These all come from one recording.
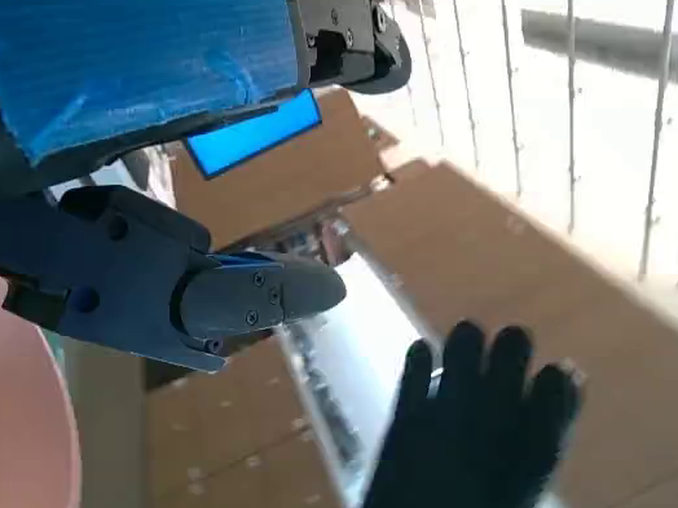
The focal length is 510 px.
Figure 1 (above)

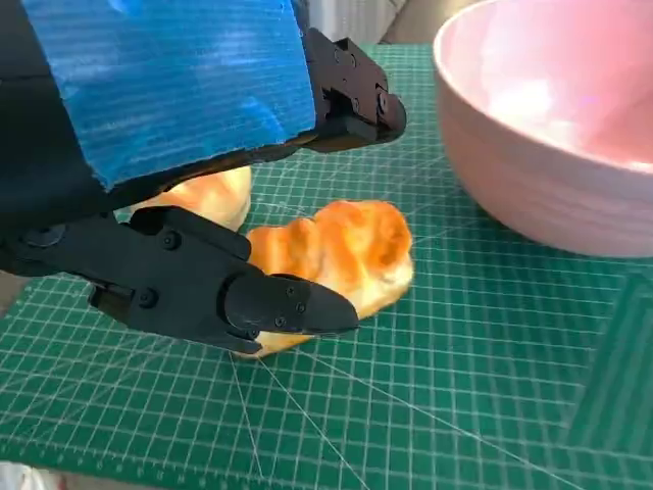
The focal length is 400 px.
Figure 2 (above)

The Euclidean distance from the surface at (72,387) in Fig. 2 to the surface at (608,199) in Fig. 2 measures 0.26 metres.
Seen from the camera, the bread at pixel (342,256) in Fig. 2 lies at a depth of 0.20 metres.
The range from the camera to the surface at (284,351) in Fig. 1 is 2.61 metres.
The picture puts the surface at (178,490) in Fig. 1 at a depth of 2.09 metres.
